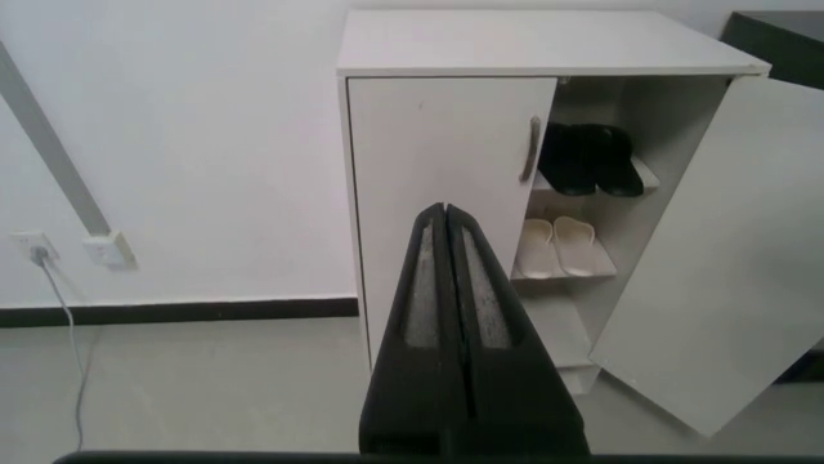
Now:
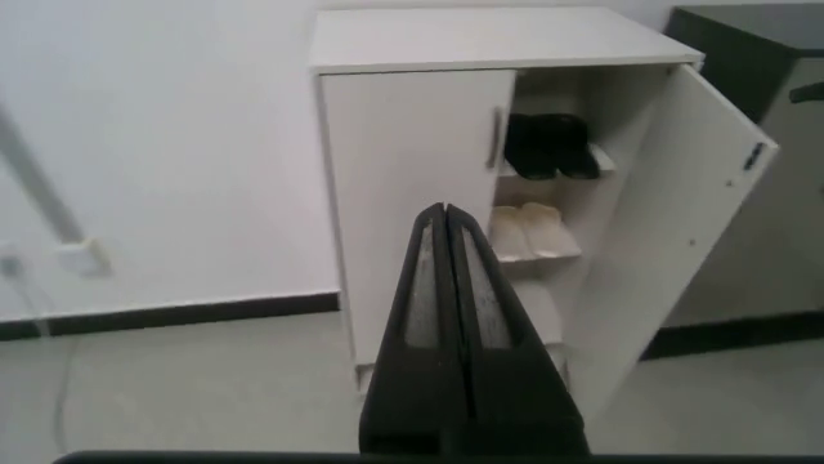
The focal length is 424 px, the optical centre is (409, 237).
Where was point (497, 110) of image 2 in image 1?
[535, 119]
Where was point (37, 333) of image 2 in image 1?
[62, 321]
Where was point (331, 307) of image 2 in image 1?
[351, 312]
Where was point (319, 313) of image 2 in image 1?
[339, 318]
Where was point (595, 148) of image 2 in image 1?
[638, 164]
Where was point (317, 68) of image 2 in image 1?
[344, 71]
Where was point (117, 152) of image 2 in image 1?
[145, 148]
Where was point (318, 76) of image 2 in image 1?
[346, 79]
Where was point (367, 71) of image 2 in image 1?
[397, 74]
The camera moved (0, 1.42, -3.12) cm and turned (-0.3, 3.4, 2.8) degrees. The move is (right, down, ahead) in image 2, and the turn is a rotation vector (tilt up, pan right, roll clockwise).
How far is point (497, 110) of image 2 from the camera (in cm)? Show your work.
Match in image 1: (535, 119)
Lens distortion: small
Corrected for the turn = (535, 119) rotated by (0.3, -3.4, -2.8) degrees = (502, 113)
Parallax in x = 502 - 497 = 5 px, too small to triangulate
Depth by eye ≈ 52.2 cm
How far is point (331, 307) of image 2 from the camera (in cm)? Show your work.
Match in image 1: (351, 312)
Lens distortion: small
Corrected for the turn = (351, 312) rotated by (0.3, -3.4, -2.8) degrees = (329, 314)
Parallax in y = 314 - 307 = 7 px, too small to triangulate
Depth by eye ≈ 108.8 cm
